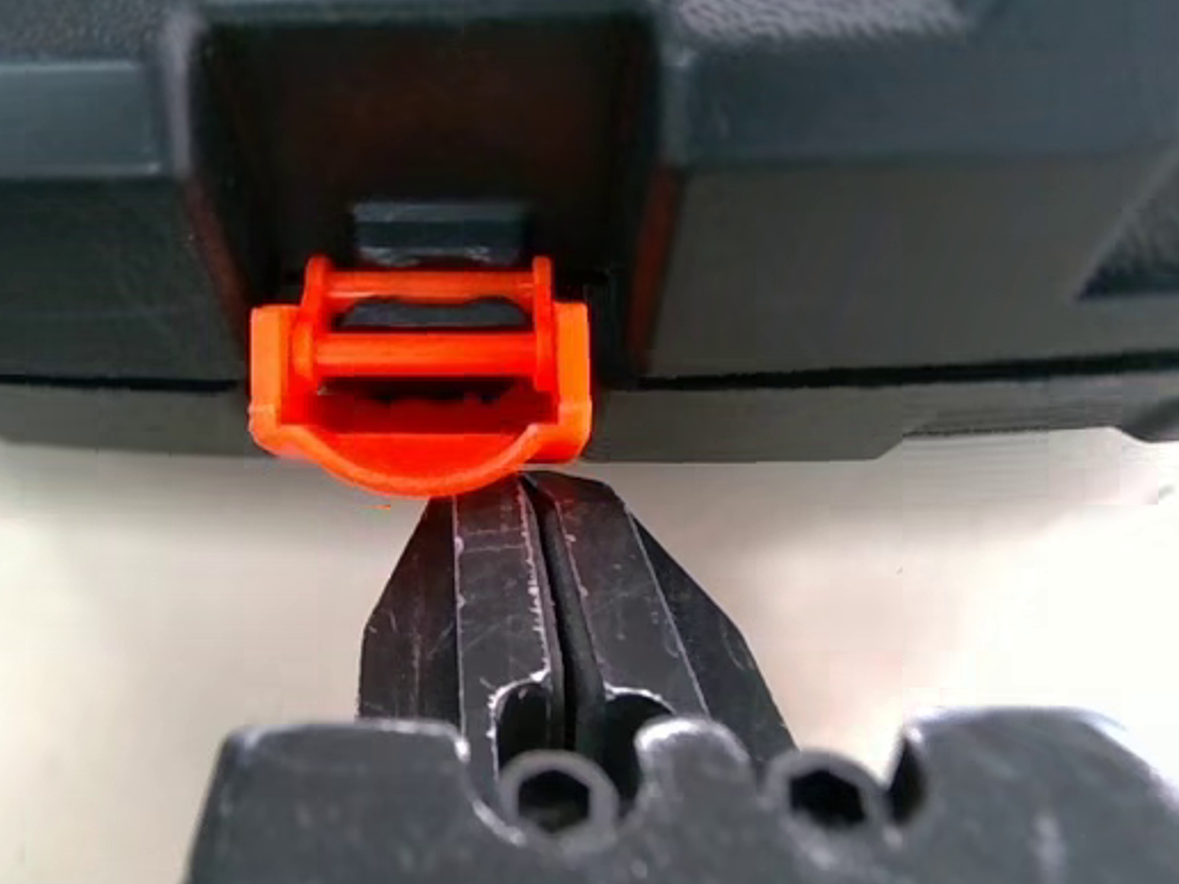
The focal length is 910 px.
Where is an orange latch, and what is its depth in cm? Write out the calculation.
Location: (421, 410)
Opposite edges: (252, 378), (588, 378)
Size in the image = 588 - 252 = 336 px
Real size ~ 2.7 cm
Distance = focal length * real size / size in the image = 910 * 2.7 / 336 = 7.3 cm
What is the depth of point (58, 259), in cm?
7.2
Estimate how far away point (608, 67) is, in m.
0.065
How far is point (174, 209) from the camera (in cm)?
6.6
